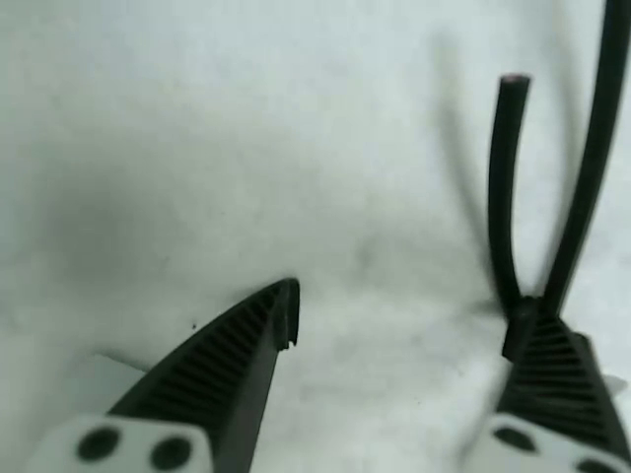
1. If you stretched a string from point column 457, row 184 straight to point column 387, row 325, how long would it be?
(1) 1.2 inches
(2) 1.8 inches
2
2. If you stretched a string from point column 99, row 39 straight to point column 626, row 437, how long would it be?
(1) 5.1 inches
(2) 2.3 inches
1
3. If you stretched a string from point column 187, row 138 straight to point column 445, row 68, how long would it be?
(1) 2.5 inches
(2) 6.9 inches
(3) 4.1 inches
(4) 11.6 inches
1
4. What's the camera depth reading for point column 445, row 68?
(1) 2.0 inches
(2) 3.9 inches
(3) 7.8 inches
(4) 15.6 inches
2
5. What's the distance to point column 387, row 325 from the camera position?
(1) 5.2 inches
(2) 3.5 inches
1
